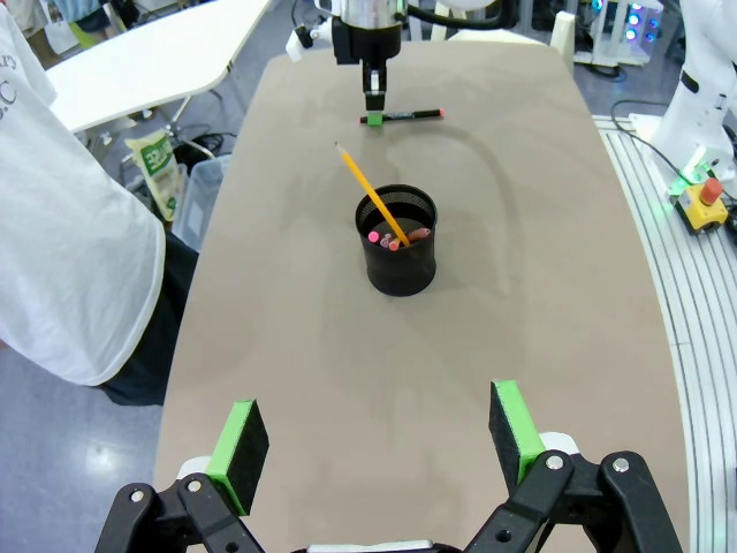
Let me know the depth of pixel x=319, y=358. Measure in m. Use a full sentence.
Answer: Pixel x=319, y=358 appears at a camera distance of 0.457 m.
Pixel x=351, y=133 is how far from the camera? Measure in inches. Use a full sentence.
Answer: The estimated depth of pixel x=351, y=133 from the camera is 24.8 in.
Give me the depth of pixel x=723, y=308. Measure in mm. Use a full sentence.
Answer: Pixel x=723, y=308 sits 539 mm from the camera.
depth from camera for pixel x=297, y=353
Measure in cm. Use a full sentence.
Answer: In camera coordinates, pixel x=297, y=353 has a depth of 46.3 cm.
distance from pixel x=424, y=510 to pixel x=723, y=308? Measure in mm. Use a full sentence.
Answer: Going straight from pixel x=424, y=510 to pixel x=723, y=308 covers 614 mm.
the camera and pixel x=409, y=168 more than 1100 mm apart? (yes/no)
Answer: No.
